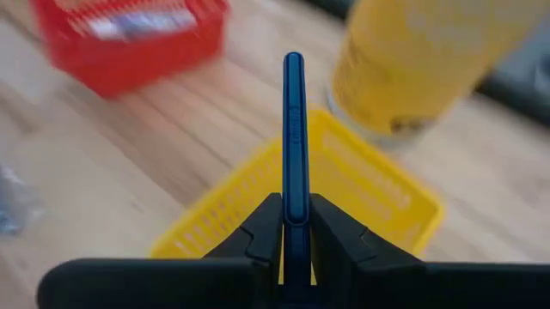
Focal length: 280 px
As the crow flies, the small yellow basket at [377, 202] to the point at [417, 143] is 9.0 cm.
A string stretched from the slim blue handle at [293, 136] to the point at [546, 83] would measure 34.7 cm.
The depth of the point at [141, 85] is 27.0 cm.
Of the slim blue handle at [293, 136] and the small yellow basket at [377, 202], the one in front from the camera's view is the slim blue handle.
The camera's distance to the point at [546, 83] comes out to 29.4 cm.
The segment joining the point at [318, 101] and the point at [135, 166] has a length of 17.9 cm.
